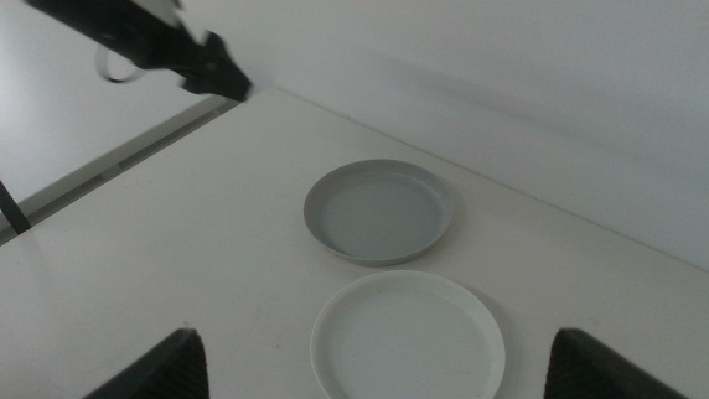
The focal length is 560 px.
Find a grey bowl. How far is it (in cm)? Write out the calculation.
Pixel: (378, 211)
Endpoints: (304, 212), (453, 212)
Span in pixels = 453 − 304 = 149 px
Physical span ≈ 18.6 cm
Distance = focal length × physical span ÷ span in pixels = 560 × 18.6 ÷ 149 = 69.9 cm
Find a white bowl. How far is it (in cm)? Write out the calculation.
Pixel: (408, 353)
Endpoints: (318, 319), (498, 389)
Span in pixels = √((498 − 318)² + (389 − 319)²) = 193 px
Physical span ≈ 18.5 cm
Distance = focal length × physical span ÷ span in pixels = 560 × 18.5 ÷ 193 = 53.7 cm
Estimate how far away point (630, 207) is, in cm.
64.1
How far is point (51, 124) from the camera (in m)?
0.887
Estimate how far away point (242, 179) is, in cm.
77.9
